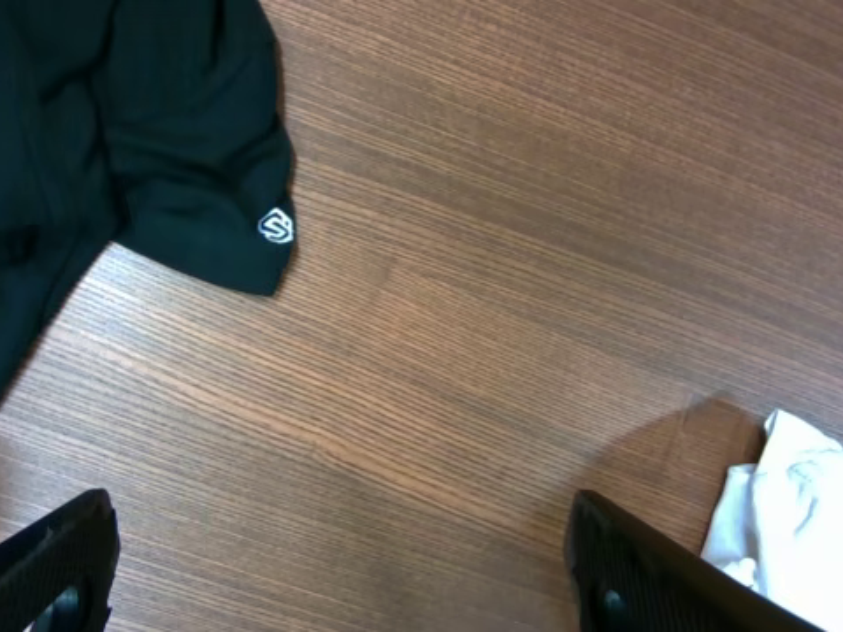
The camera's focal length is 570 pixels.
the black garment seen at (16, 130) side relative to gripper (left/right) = left
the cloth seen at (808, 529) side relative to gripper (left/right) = right
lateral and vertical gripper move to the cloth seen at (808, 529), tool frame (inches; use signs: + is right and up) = +8.9, -5.6
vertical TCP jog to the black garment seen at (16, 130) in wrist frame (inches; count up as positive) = +1.6
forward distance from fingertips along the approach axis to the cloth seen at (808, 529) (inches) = 5.2
